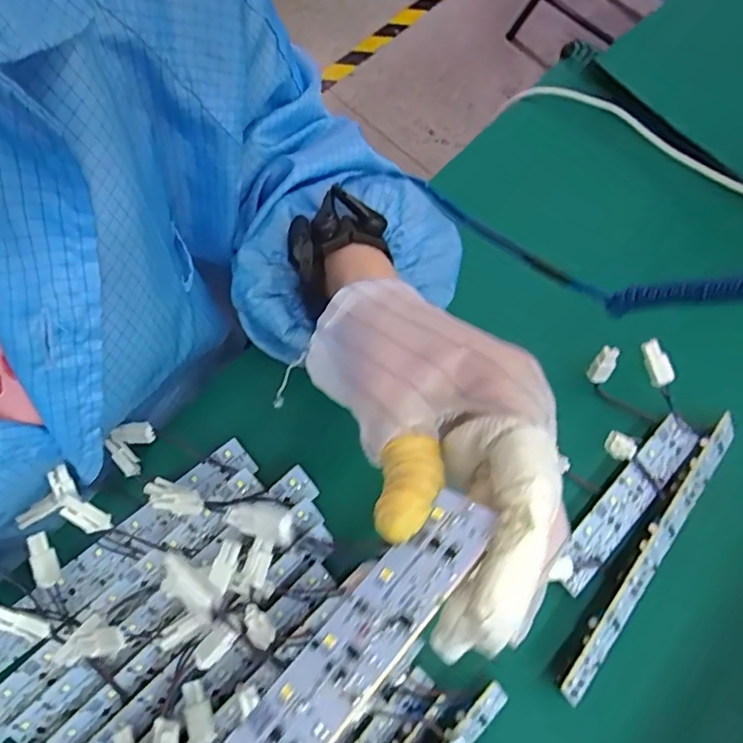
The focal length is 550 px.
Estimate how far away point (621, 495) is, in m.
0.324
